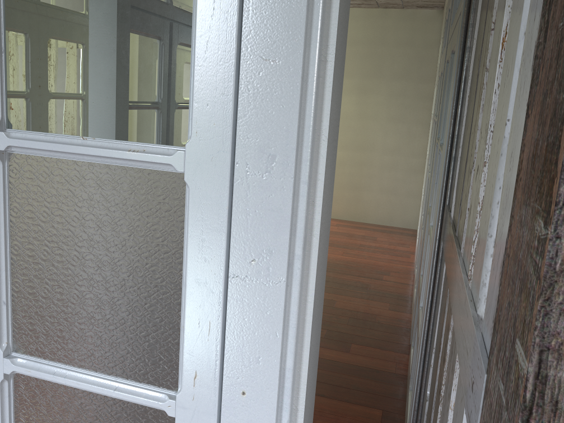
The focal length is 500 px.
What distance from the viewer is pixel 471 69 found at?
1429 millimetres

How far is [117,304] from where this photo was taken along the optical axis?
887mm

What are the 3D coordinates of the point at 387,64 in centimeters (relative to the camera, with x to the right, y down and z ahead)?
(145, -202, 669)

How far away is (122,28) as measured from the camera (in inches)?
30.7

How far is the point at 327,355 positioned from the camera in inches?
135

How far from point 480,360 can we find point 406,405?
2430mm

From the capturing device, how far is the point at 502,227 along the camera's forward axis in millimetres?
652

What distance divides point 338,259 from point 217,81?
484 centimetres

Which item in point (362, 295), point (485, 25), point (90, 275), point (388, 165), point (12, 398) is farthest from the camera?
point (388, 165)

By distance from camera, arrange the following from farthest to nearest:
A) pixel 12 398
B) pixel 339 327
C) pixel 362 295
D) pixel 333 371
pixel 362 295
pixel 339 327
pixel 333 371
pixel 12 398

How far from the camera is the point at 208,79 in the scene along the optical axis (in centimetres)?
74

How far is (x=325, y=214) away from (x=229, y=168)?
0.56 feet

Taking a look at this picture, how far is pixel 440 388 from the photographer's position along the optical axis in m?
1.24

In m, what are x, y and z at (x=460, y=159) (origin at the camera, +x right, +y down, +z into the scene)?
(0.51, -0.15, 1.40)

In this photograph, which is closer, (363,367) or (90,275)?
(90,275)

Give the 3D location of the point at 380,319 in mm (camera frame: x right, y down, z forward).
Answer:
(793, 867, 4068)

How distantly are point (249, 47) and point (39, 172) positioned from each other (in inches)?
17.8

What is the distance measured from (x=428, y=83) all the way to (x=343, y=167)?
1.62 meters

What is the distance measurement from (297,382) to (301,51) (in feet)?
1.72

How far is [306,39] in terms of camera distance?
0.69m

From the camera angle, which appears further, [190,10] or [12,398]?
[12,398]

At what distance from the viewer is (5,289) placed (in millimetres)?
945

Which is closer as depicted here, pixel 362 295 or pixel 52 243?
pixel 52 243
